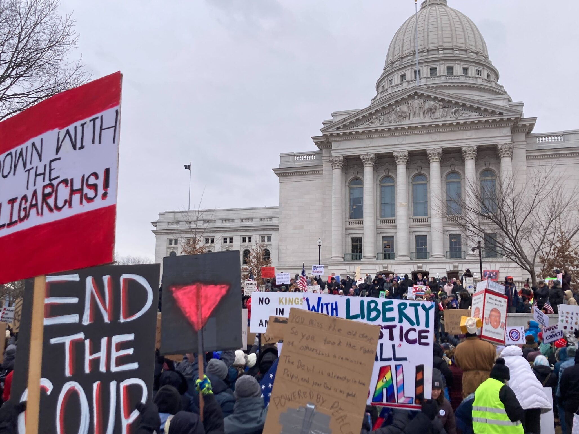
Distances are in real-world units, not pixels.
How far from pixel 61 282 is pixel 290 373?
1.56 metres

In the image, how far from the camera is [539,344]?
41.1 ft

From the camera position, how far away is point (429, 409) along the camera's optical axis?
4.24 meters

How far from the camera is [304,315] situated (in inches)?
141

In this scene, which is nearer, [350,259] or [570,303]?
[570,303]

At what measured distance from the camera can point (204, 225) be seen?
71199 mm

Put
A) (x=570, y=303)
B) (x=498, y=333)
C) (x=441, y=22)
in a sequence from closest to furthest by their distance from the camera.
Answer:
(x=498, y=333)
(x=570, y=303)
(x=441, y=22)

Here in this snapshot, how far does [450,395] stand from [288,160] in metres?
46.4

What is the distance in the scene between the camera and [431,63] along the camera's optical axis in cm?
6787

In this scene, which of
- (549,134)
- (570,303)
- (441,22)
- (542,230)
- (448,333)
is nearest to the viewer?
(448,333)

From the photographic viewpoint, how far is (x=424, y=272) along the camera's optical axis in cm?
3962

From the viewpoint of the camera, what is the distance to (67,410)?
3.22m

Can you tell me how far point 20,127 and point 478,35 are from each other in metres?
76.5

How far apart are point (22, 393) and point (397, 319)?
311 cm

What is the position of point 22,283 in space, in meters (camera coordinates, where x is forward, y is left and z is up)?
(37.97, 18.32, -4.53)

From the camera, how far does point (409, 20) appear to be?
244ft

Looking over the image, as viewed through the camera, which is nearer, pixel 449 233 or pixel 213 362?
pixel 213 362

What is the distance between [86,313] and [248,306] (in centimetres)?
1412

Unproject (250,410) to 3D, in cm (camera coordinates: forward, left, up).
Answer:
(450, 32, -158)

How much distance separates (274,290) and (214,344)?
2316 cm

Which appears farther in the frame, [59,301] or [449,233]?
[449,233]

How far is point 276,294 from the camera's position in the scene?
29.7 ft

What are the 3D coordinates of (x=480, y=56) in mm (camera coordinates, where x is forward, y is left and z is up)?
(69538, -23270, 19512)
